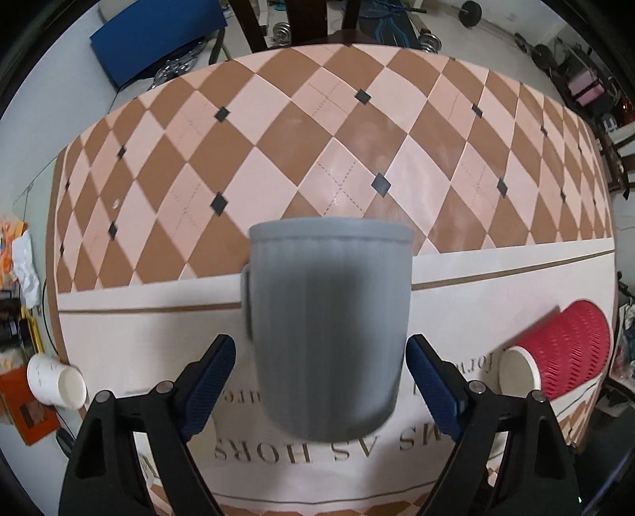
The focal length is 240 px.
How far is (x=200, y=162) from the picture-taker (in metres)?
0.177

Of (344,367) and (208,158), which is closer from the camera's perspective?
(344,367)

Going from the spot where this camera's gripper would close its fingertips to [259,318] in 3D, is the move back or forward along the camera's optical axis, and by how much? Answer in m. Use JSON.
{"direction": "back", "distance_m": 0.026}

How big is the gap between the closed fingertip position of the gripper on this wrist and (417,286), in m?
0.092

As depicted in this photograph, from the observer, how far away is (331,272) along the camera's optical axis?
0.292 feet

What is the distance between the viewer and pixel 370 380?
0.098 m

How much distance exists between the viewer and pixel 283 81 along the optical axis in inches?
6.91

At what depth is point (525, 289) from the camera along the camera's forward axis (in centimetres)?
17.7

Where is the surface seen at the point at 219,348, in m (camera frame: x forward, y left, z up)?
(0.092, 0.042, -0.033)

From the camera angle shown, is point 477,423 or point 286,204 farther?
point 286,204

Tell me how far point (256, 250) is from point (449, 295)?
0.511ft

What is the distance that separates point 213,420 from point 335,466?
0.411ft

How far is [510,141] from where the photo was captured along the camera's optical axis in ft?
0.574

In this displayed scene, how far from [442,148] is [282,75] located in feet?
0.536

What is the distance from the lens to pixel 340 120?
0.578ft

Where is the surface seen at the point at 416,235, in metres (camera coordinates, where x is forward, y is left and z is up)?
(0.177, -0.075, 0.026)

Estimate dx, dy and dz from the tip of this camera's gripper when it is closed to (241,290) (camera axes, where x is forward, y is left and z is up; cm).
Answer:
(4.8, 5.9, 1.9)

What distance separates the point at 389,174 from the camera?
17.7 centimetres

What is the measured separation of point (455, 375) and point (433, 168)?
0.167 m

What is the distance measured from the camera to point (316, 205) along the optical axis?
0.178m

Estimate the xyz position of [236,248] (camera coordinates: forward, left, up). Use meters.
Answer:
(0.178, 0.063, 0.016)

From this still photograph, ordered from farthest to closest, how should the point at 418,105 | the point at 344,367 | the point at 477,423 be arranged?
the point at 418,105 > the point at 344,367 > the point at 477,423

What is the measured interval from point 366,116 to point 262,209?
12.0cm

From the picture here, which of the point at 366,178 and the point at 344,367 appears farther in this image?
the point at 366,178

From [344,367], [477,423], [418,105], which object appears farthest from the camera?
[418,105]

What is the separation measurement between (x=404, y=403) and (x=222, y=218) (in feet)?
0.708

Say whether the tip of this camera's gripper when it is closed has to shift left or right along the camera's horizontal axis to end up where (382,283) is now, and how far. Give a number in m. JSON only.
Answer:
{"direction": "right", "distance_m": 0.025}
